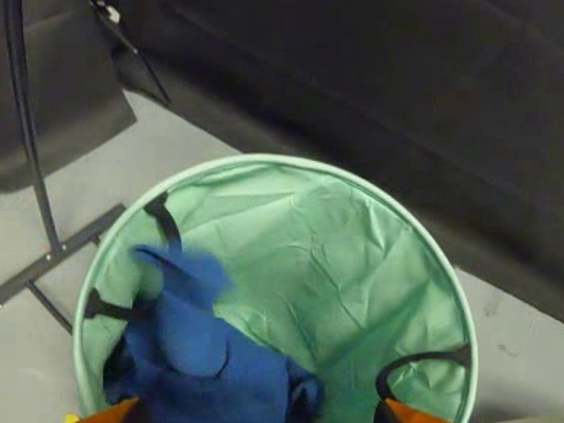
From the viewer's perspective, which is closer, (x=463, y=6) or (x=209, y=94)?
(x=463, y=6)

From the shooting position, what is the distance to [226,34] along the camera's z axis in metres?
0.77

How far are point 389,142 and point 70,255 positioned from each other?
2.132 ft

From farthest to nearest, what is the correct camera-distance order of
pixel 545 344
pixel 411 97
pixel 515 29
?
pixel 545 344 > pixel 411 97 > pixel 515 29

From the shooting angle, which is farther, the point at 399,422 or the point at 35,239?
the point at 35,239

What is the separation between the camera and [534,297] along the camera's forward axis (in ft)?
3.60

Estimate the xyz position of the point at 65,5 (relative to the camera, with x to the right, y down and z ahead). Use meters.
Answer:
(-0.361, -0.392, 0.645)

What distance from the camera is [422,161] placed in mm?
872

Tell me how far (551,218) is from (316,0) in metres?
0.68

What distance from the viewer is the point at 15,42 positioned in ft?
1.11

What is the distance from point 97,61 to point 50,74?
4.15 inches

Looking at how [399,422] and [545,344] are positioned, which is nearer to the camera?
[399,422]

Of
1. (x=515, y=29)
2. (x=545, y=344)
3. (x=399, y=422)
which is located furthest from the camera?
(x=545, y=344)

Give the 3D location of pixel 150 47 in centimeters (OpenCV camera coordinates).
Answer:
(-26.5, -37.6, 85.4)

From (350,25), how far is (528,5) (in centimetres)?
28.5

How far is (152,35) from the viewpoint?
32.46 inches

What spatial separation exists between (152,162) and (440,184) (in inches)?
23.35

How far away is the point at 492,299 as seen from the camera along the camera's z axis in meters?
1.09

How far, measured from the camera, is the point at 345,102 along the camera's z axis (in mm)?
819

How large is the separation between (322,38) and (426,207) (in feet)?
1.59

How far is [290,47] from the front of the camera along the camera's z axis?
2.478ft

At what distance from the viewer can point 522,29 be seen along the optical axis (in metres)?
0.57

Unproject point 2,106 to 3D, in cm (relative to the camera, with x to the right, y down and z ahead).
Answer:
(-48.9, -20.6, 68.7)
